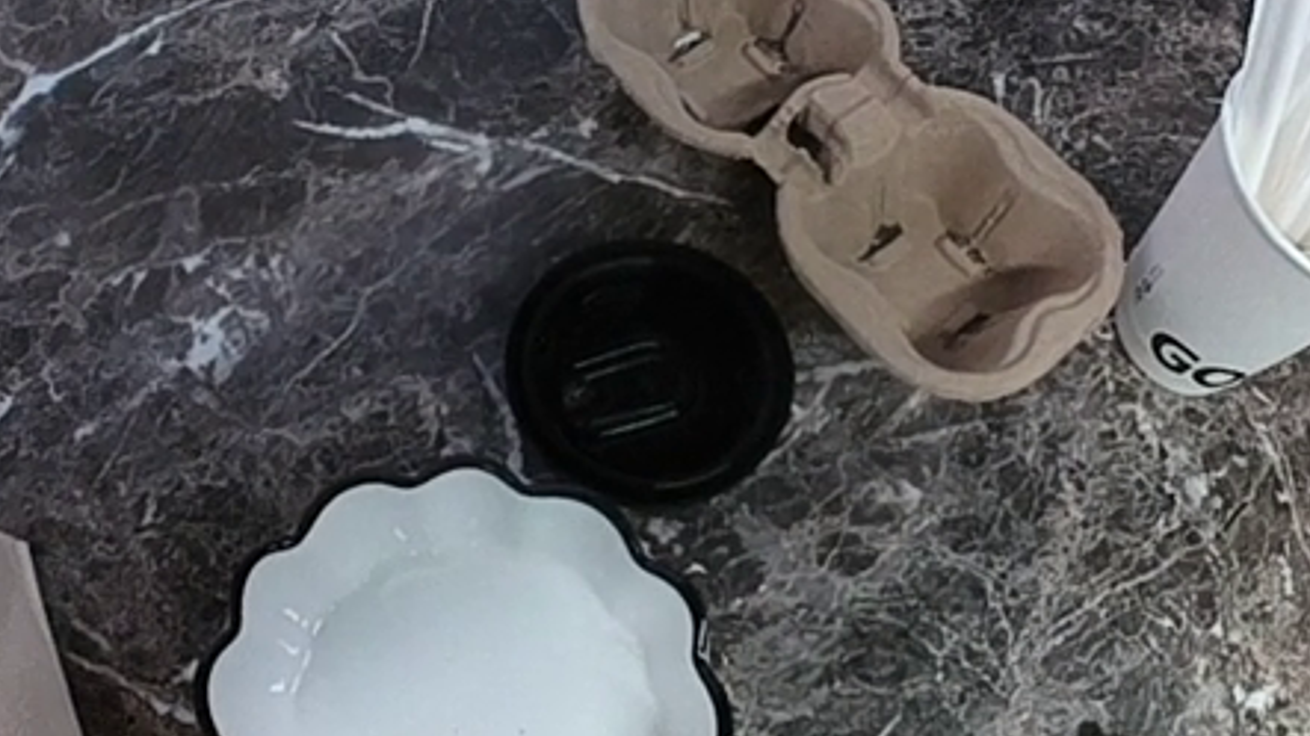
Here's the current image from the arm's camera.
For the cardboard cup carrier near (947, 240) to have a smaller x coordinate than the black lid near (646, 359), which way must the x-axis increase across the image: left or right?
left
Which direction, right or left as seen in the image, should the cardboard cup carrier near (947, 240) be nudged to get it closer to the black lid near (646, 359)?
left
